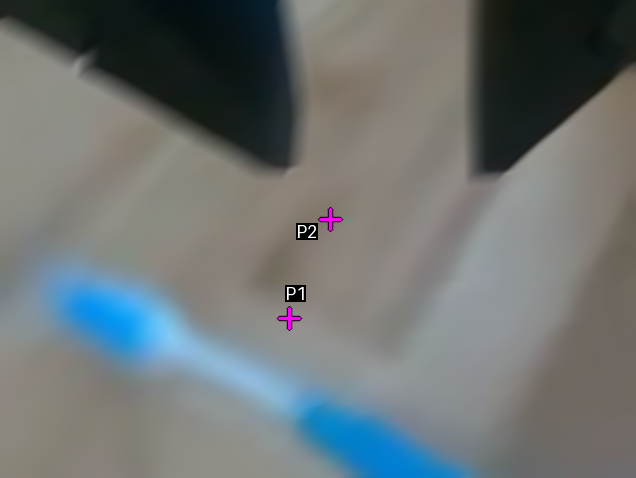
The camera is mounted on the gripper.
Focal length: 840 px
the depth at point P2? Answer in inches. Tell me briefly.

Point P2 lies at roughly 8.9 inches from the camera.

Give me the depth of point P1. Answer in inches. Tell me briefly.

Seen from the camera, point P1 lies at a depth of 8.4 inches.

